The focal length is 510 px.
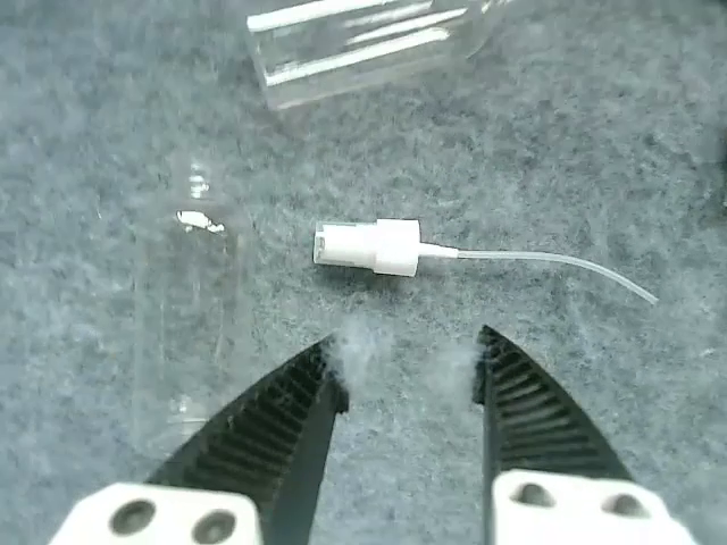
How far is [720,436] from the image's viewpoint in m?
0.24

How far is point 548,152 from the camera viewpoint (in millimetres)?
225

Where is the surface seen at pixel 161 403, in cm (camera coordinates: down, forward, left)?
(5.3, 21.1, 8.3)

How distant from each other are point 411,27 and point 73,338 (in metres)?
0.19

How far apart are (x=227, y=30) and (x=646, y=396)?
0.796ft

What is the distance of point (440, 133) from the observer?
22.0cm

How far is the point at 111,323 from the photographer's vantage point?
8.19 inches

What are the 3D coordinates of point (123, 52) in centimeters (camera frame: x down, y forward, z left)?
(-8.9, 20.7, 9.7)

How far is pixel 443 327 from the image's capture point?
0.22 m

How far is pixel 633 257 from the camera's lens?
231 millimetres

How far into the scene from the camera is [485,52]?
0.729ft

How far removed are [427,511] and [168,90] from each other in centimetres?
20.9

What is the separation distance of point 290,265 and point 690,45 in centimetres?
20.6

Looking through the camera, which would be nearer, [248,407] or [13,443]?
[248,407]

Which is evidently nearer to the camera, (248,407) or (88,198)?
(248,407)

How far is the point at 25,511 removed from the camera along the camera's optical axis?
8.17 inches

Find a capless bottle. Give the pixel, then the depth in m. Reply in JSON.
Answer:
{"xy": [187, 329], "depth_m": 0.211}

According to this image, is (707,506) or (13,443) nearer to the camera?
(13,443)
